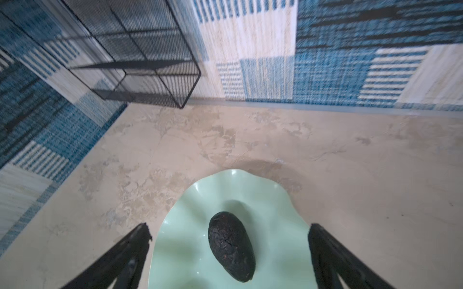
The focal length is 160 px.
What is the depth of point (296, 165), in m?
0.323
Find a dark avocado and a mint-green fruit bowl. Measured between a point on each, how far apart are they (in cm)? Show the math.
Dark avocado: pixel (230, 245), depth: about 22.7 cm
Mint-green fruit bowl: pixel (185, 266), depth: about 25.7 cm
Offset in the image plane: about 8.6 cm
Depth offset = 25.7 - 22.7 = 3.0 cm
Straight-line distance = sqrt(offset in the image plane^2 + depth offset^2) = sqrt(8.6^2 + 3.0^2) = 9.1 cm
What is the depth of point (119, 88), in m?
0.551
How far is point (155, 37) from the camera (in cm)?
43.6
